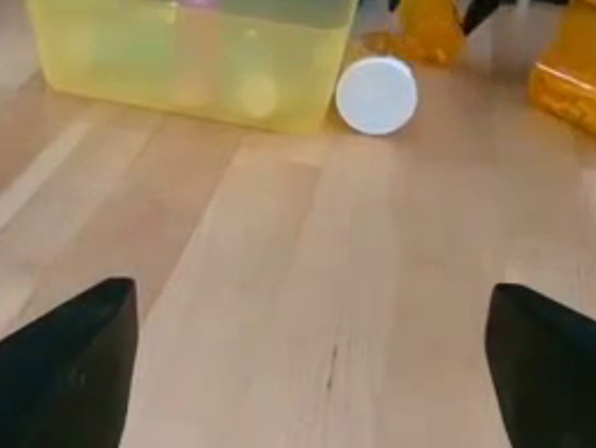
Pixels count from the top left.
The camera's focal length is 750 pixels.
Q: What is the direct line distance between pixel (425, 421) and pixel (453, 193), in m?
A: It comes to 0.166 metres.
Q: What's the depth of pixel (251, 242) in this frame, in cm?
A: I'd estimate 36.0 centimetres.
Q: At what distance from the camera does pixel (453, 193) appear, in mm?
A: Close to 420 millimetres.
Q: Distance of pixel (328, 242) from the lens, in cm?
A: Approximately 36.8 centimetres.
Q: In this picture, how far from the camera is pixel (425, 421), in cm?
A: Estimated at 28.5 centimetres.
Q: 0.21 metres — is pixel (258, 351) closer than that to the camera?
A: No.
